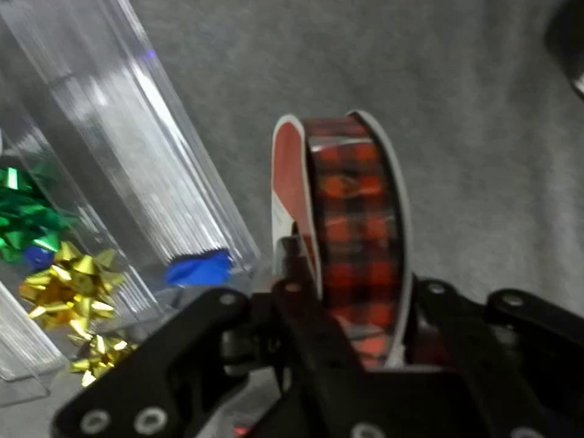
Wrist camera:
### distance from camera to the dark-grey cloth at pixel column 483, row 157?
29.3 cm

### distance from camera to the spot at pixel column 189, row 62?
28.2 cm

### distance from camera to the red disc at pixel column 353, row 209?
13.1 cm

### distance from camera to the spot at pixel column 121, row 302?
39.2 cm

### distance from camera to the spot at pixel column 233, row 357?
11.7 cm

